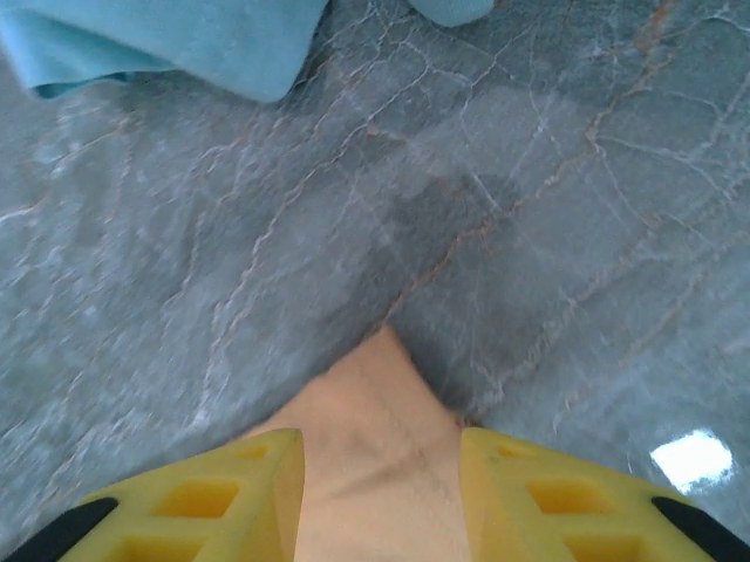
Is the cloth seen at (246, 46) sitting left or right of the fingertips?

Left.

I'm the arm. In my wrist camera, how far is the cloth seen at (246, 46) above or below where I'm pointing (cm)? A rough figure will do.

It's 7 centimeters up.

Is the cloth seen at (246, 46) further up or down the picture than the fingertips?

In the picture, the cloth seen at (246, 46) appears further up.

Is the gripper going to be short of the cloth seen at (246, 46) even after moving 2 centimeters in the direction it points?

Yes.

